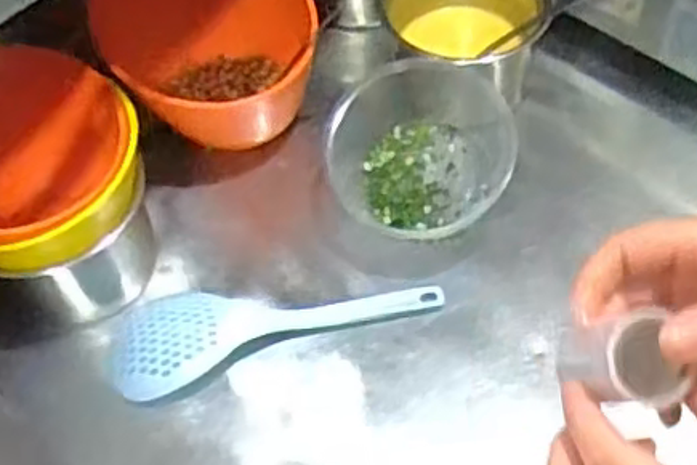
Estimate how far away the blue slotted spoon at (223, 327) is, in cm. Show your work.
Edges: (116, 389), (435, 285)
Actual size across the view ≈ 24.5 cm
Size in pixels = √((435 − 116)² + (389 − 285)²) = 336 px
Focal length ≈ 920 px
Depth = focal length × actual size / size in pixels = 920 × 24.5 / 336 = 67.1 cm
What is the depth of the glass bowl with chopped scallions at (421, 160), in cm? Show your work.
Edges: (324, 149), (519, 149)
Actual size across the view ≈ 15.4 cm
Size in pixels = 519 − 324 = 195 px
Depth = focal length × actual size / size in pixels = 920 × 15.4 / 195 = 72.7 cm
